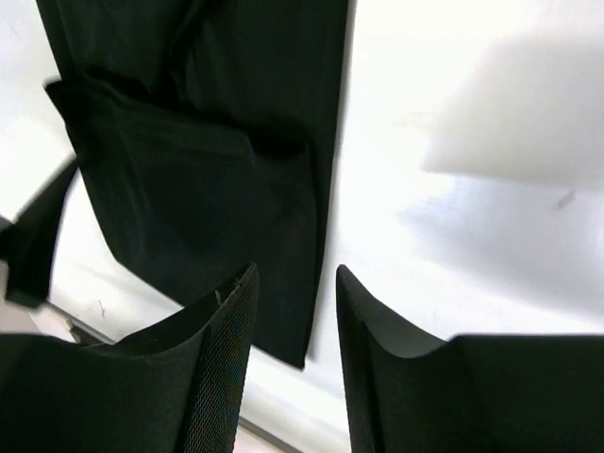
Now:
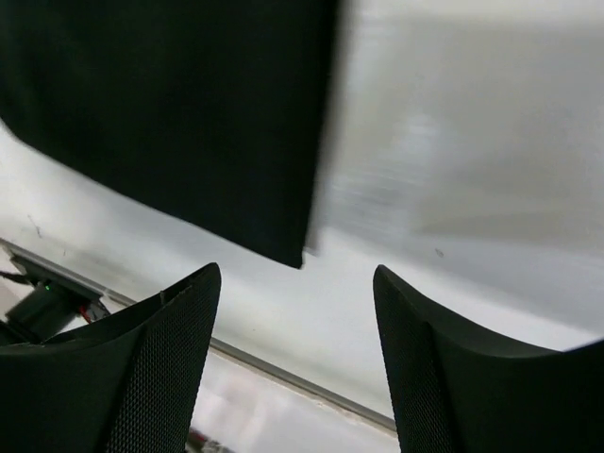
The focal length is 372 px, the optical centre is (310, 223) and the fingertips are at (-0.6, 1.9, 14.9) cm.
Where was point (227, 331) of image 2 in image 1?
[249, 409]
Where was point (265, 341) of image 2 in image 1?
[276, 420]
